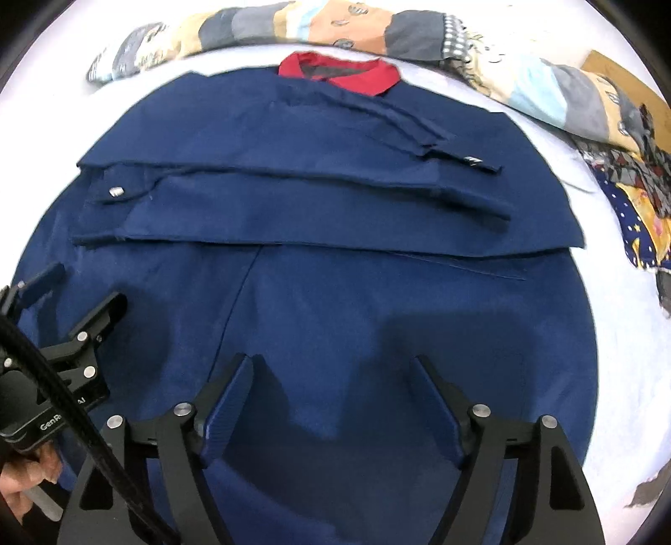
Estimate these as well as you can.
Tell me how far into the scene the red collar sits, measured from the camera. Tell me briefly. Don't guess: give "unknown" if it isn't shown. Looks like 25.9 cm.
Looking at this photo, what's the depth of the spot at pixel (158, 306)? Answer in a sentence. That's 12.6 cm.
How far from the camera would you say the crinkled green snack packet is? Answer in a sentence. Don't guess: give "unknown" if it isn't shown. unknown
